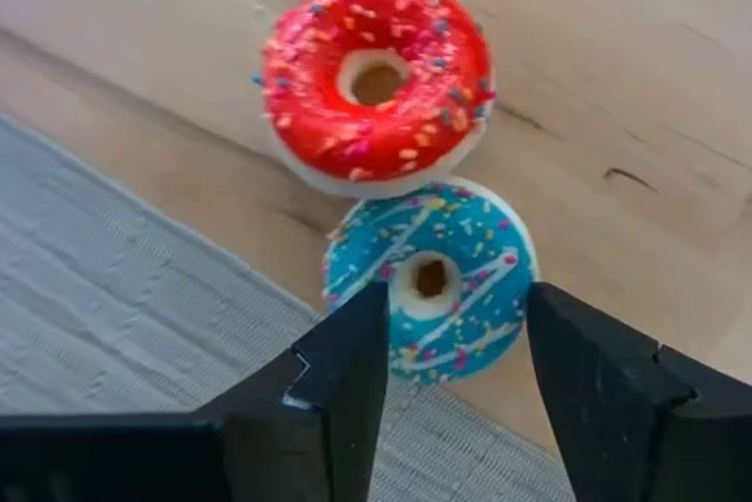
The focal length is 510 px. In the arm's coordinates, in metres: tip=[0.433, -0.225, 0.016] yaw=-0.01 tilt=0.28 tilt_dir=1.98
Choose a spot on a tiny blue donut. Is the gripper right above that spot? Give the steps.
Tiny blue donut: at (431, 283)
Where the gripper would land: (470, 313)
Offset right in the image ≈ -0.009 m
Offset up in the image ≈ 0.005 m
Image right, in the arm's axes = (cos(yaw), sin(yaw)) = (cos(-0.01), sin(-0.01)) = (1.000, -0.010)
Image up, in the arm's axes = (-sin(yaw), cos(yaw)) = (0.010, 1.000)
Move = offset right * image right + offset up * image up = -0.009 * (1.000, -0.010) + 0.005 * (0.010, 1.000) = (-0.009, 0.005) m
New position = tip + move = (0.433, -0.225) + (-0.009, 0.005) = (0.424, -0.220) m
Distance to move = sqrt((-0.009)^2 + 0.005^2) = 0.010 m
Lined up (within 0.02 m)? 0.010 < 0.02, so yes
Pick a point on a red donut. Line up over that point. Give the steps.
Red donut: at (377, 81)
Where the gripper would land: (470, 313)
Offset right in the image ≈ -0.020 m
Offset up in the image ≈ 0.049 m
Image right, in the arm's axes = (cos(yaw), sin(yaw)) = (cos(-0.01), sin(-0.01)) = (1.000, -0.010)
Image up, in the arm's axes = (-sin(yaw), cos(yaw)) = (0.010, 1.000)
Move = offset right * image right + offset up * image up = -0.020 * (1.000, -0.010) + 0.049 * (0.010, 1.000) = (-0.020, 0.049) m
New position = tip + move = (0.433, -0.225) + (-0.020, 0.049) = (0.413, -0.176) m
Distance to move = sqrt((-0.020)^2 + 0.049^2) = 0.053 m
Lined up before moving (within 0.02 m)? 0.053 >= 0.02, so no
